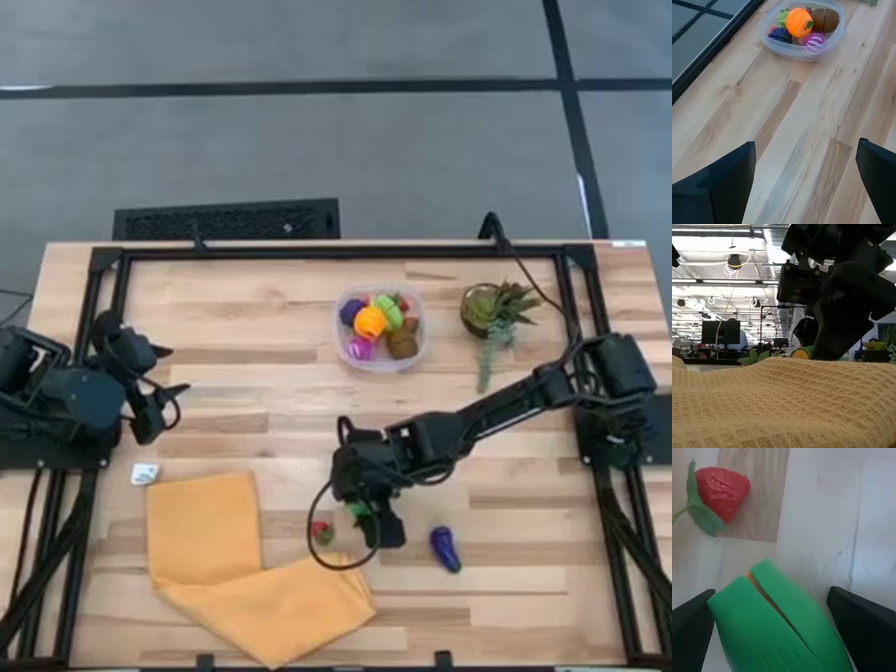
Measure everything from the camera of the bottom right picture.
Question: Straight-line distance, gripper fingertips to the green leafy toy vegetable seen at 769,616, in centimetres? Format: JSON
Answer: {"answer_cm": 3.1}

